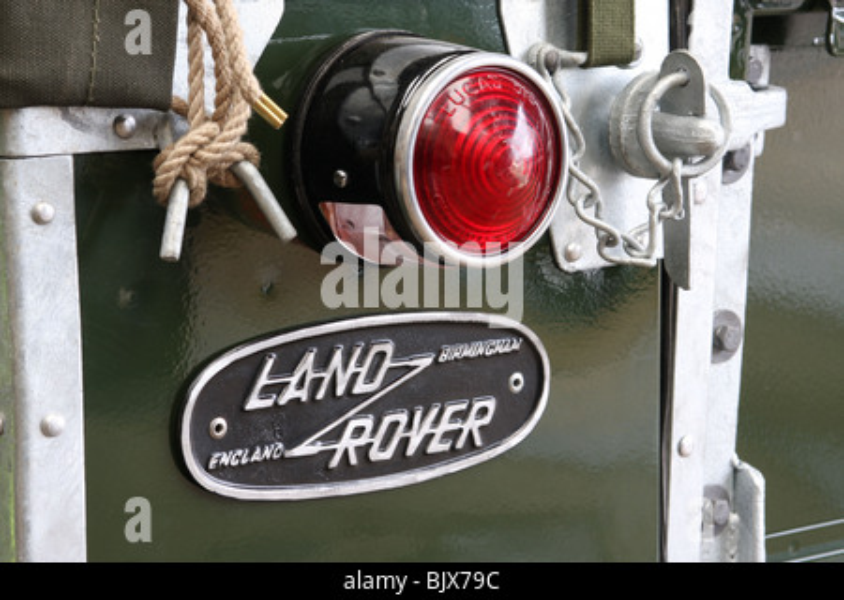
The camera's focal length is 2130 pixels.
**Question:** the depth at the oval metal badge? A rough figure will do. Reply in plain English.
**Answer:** The oval metal badge sits about 71 centimetres away.

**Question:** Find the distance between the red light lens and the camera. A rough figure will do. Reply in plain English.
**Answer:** Somewhere near 65 centimetres.

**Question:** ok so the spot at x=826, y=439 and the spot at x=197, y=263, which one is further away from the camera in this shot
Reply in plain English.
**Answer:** The spot at x=826, y=439 is further away.

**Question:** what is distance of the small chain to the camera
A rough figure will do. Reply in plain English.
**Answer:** About 73 centimetres.

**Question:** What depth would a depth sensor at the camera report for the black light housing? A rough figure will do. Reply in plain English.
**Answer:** Roughly 65 centimetres from the viewpoint.

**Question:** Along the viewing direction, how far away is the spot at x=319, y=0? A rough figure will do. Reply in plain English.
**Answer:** About 69 centimetres.

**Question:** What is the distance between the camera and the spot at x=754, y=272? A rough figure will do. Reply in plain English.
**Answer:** Roughly 85 centimetres from the viewpoint.

